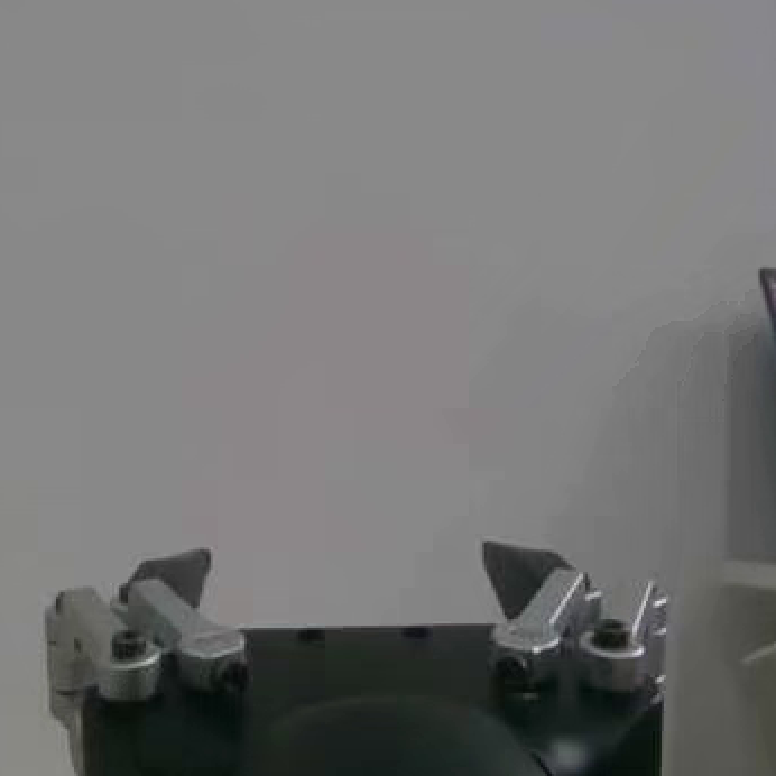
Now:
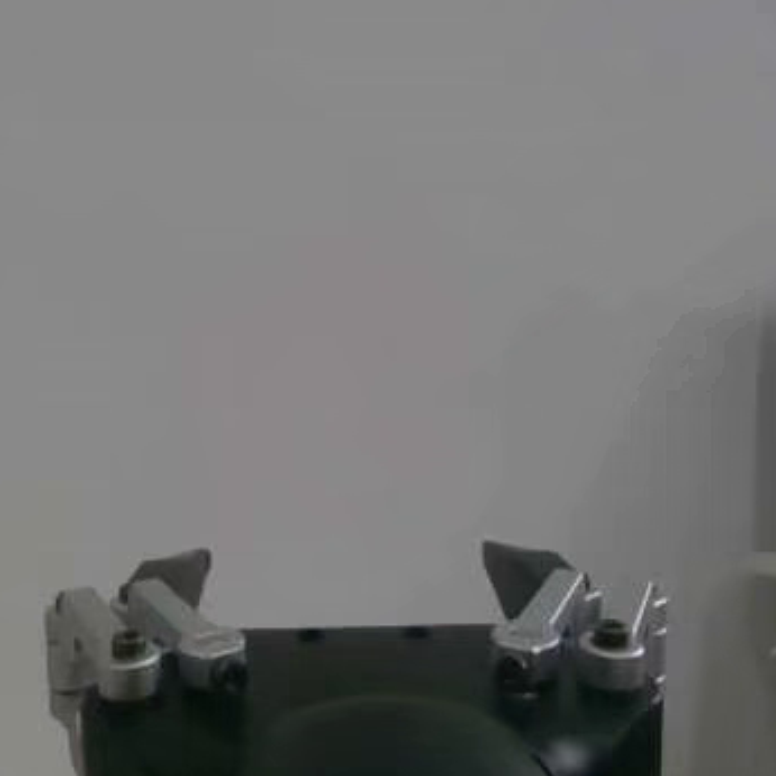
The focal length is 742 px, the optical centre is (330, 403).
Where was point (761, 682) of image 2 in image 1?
[736, 689]
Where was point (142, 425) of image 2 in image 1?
[117, 446]
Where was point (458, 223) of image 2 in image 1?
[429, 240]
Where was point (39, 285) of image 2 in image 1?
[11, 310]
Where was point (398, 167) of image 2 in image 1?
[368, 186]
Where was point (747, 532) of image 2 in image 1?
[721, 541]
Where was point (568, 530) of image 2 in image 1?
[549, 536]
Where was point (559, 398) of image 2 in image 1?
[532, 411]
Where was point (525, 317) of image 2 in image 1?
[498, 332]
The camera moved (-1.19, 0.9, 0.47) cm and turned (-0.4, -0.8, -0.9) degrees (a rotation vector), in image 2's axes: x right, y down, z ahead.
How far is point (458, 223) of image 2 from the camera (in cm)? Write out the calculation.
Match in image 1: (429, 240)
Lens distortion: small
With the camera's turn undone = (429, 240) rotated by (0.4, 0.8, 0.9) degrees = (442, 236)
Shift in x = 442 - 458 = -16 px
Pixels from centre = 442 - 330 = 112 px
Depth = (focal length · move right - pixels from centre · move ahead) / shift = (742 · (-1.19) - 112 · 0.47) / (-16) = (-882.98 - 52.64) / (-16) = -935.62 / (-16) = 58.5 cm
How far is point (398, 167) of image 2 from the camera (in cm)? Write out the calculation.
Match in image 1: (368, 186)
Lens distortion: small
With the camera's turn undone = (368, 186) rotated by (0.4, 0.8, 0.9) degrees = (382, 181)
Shift in x = 382 - 398 = -16 px
Pixels from centre = 382 - 330 = 52 px
Depth = (focal length · move right - pixels from centre · move ahead) / shift = (742 · (-1.19) - 52 · 0.47) / (-16) = (-882.98 - 24.44) / (-16) = -907.42 / (-16) = 56.7 cm
